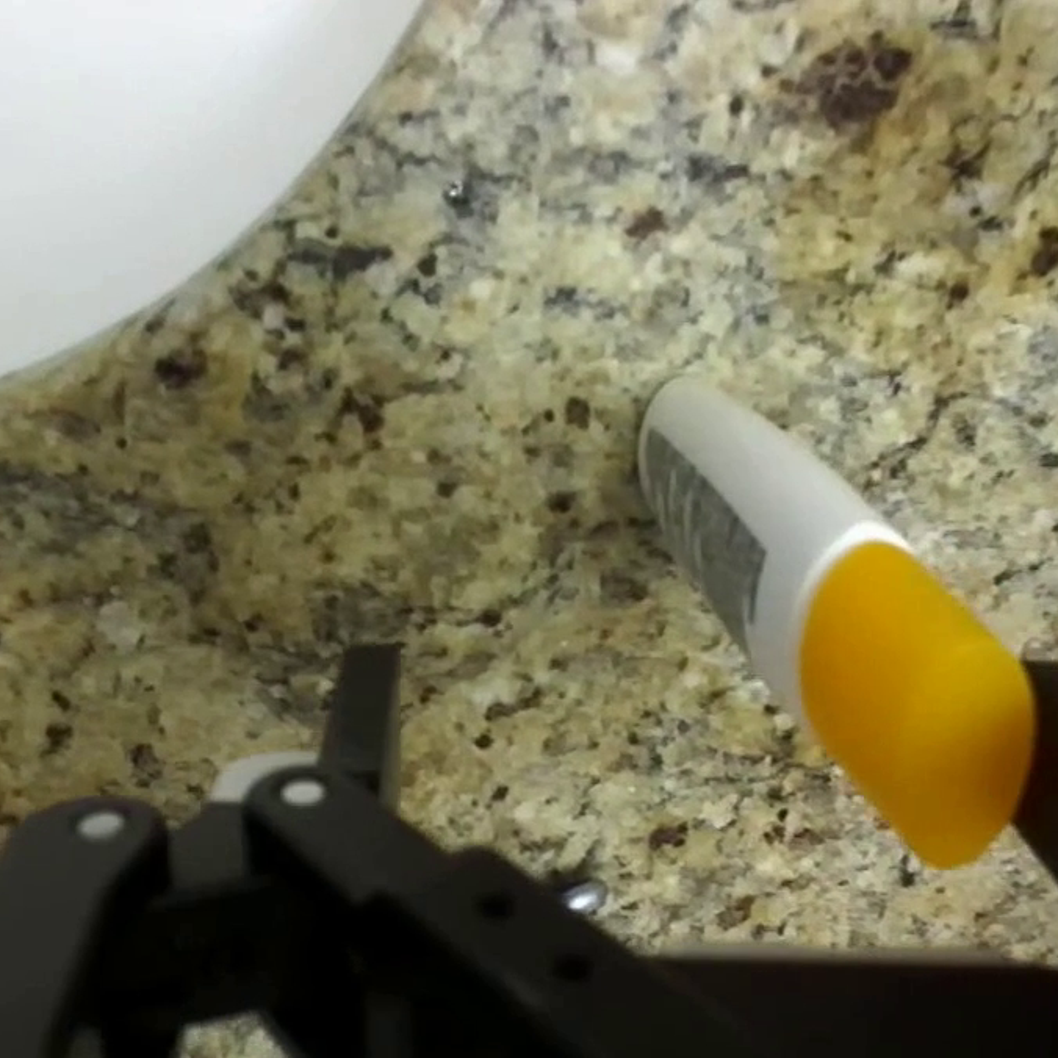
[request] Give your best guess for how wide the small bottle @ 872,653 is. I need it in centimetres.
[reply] Approx. 3.0 centimetres.
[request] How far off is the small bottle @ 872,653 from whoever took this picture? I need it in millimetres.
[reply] Approx. 161 millimetres.
